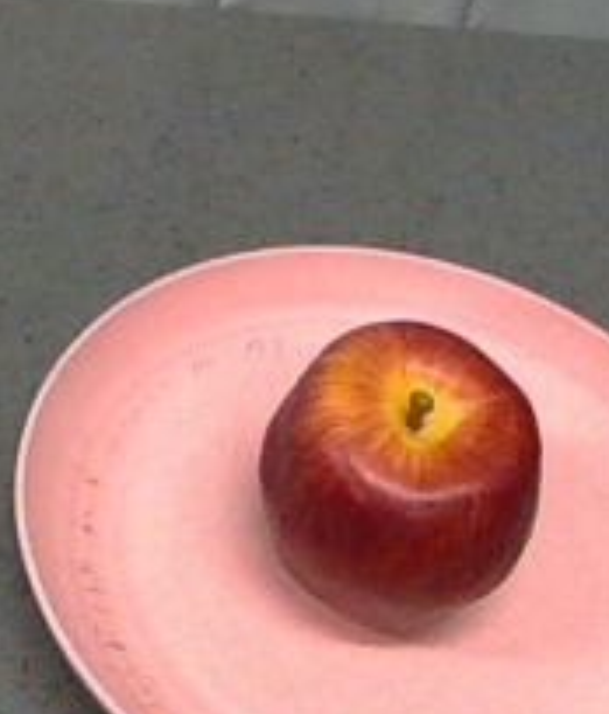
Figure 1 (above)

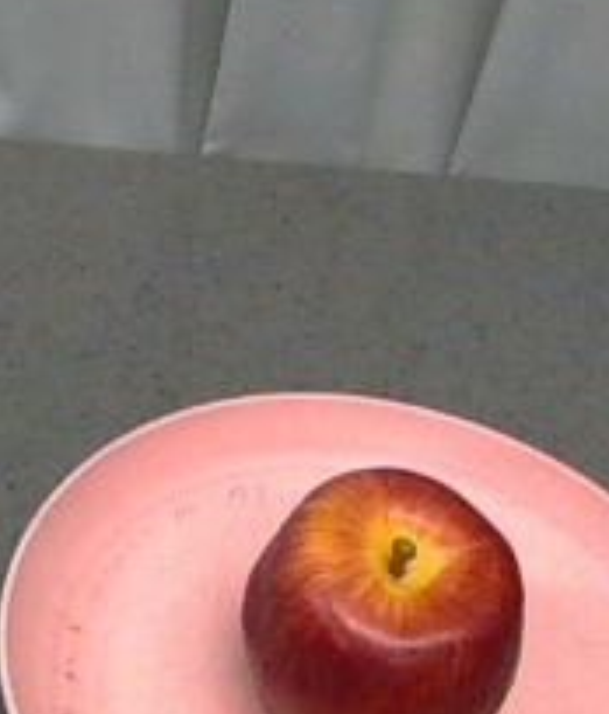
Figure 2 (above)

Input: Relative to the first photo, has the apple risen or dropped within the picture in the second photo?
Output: dropped
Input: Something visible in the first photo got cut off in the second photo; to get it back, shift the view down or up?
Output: down
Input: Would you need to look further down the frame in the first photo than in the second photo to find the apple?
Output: no
